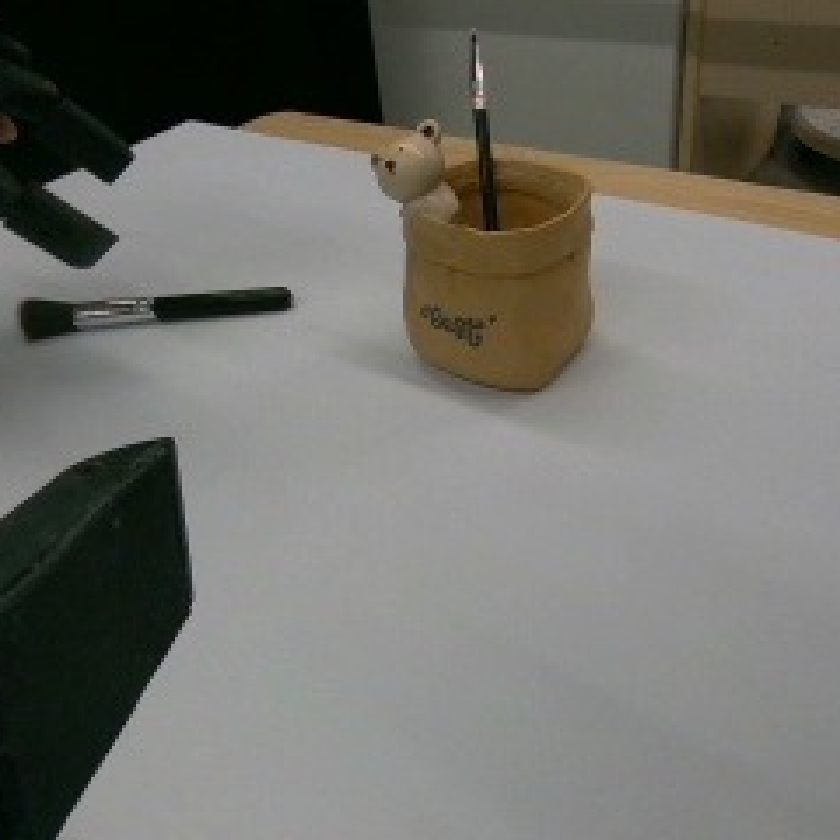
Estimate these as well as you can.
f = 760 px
The span of the small tan pot at 502,274 from edge to edge is 3.0 in.
The distance between the lens and the tiny bear at 411,173 is 11.4 in.
Measured from the camera, the thin black brush at 481,117 is 13.0 in away.
